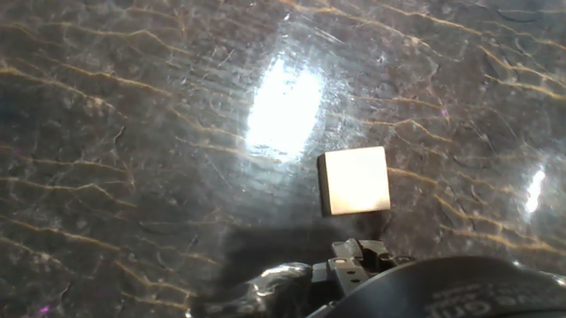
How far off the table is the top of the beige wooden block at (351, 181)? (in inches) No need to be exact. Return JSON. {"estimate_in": 2}
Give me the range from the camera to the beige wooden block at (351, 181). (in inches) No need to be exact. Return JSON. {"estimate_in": 13}
